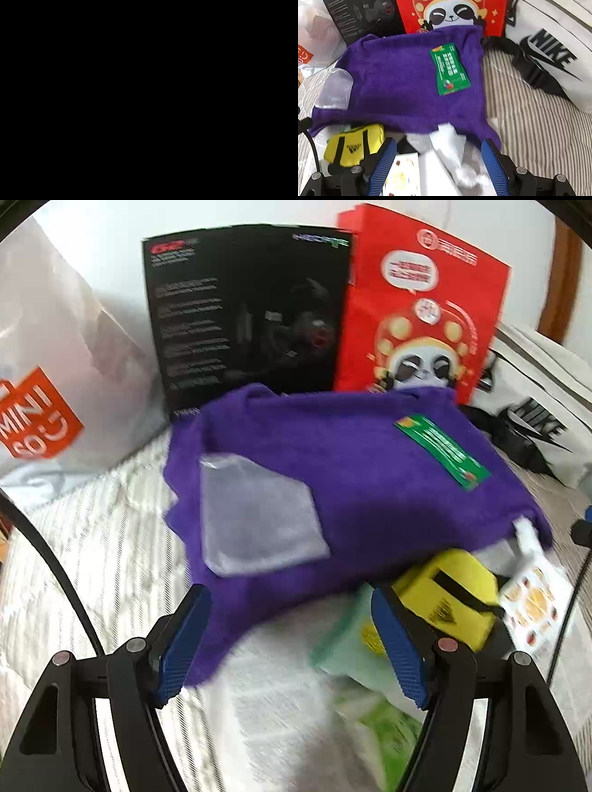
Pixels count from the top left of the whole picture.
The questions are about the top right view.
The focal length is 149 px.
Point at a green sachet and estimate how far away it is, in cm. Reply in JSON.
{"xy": [449, 68], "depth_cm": 27.1}
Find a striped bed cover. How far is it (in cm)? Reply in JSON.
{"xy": [544, 130], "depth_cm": 19.3}
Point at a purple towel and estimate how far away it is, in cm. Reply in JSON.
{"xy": [411, 82], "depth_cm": 27.5}
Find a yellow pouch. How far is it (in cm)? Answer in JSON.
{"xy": [351, 147], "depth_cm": 19.2}
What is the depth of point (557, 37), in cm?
17.1
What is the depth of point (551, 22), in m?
0.170
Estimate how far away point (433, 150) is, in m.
0.170
